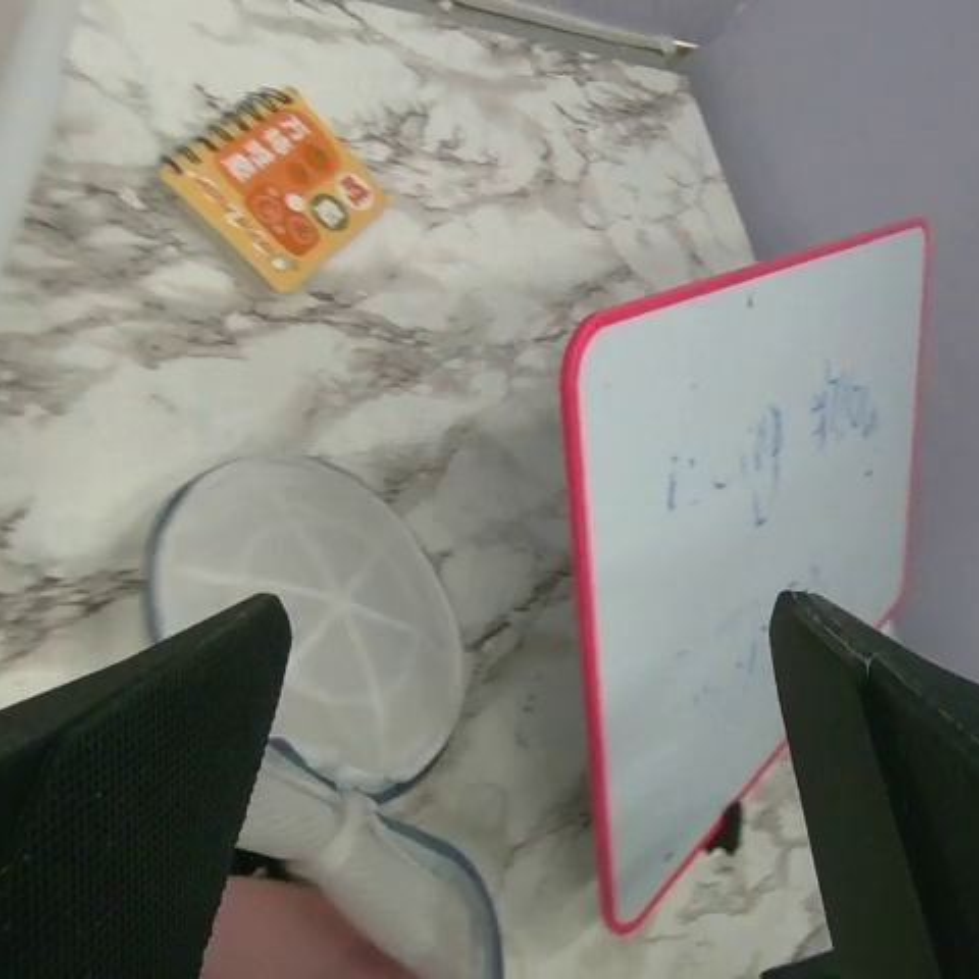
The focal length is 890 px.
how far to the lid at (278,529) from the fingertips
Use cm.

29.8

